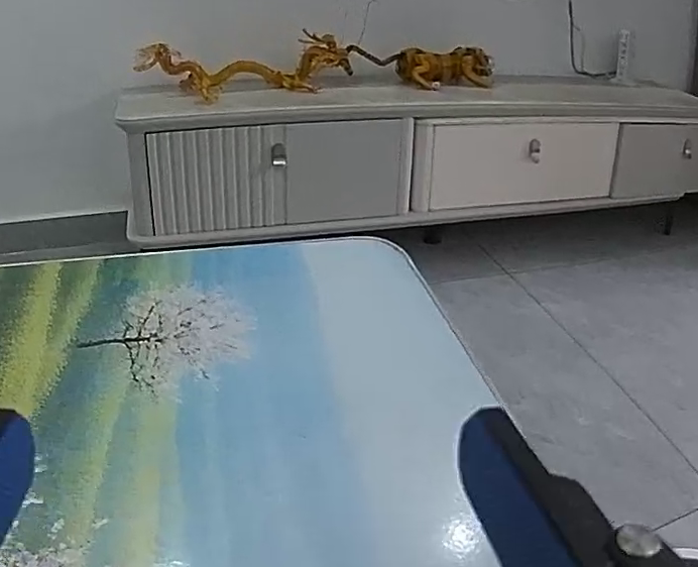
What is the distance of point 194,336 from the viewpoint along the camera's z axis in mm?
410

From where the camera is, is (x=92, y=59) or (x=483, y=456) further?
(x=92, y=59)

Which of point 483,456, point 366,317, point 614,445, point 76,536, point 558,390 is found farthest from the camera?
point 558,390

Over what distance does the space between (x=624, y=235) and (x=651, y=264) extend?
18.5 centimetres

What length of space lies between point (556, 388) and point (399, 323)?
792mm

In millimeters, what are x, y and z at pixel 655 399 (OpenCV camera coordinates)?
(601, 227, 1089)

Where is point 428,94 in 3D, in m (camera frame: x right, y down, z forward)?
(0.193, -0.434, 1.391)

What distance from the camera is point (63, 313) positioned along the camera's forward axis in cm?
42.4

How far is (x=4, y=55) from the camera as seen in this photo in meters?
1.265

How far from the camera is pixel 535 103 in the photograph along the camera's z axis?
4.716 feet

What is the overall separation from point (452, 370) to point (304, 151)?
98.1cm

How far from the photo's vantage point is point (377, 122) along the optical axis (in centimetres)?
131.7

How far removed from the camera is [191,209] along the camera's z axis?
1280 millimetres

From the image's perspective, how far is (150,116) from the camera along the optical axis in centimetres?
116.9

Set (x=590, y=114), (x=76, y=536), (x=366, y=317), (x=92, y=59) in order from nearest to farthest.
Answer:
(x=76, y=536)
(x=366, y=317)
(x=92, y=59)
(x=590, y=114)

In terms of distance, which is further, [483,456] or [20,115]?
[20,115]

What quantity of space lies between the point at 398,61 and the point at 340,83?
163 mm

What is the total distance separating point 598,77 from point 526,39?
297mm

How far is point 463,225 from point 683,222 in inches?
31.97

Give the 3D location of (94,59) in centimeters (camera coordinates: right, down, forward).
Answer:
(-60.4, -54.3, 133.5)

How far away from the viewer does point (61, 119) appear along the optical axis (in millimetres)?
1384

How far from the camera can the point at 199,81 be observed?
129.0 centimetres

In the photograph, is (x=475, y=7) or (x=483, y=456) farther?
(x=475, y=7)
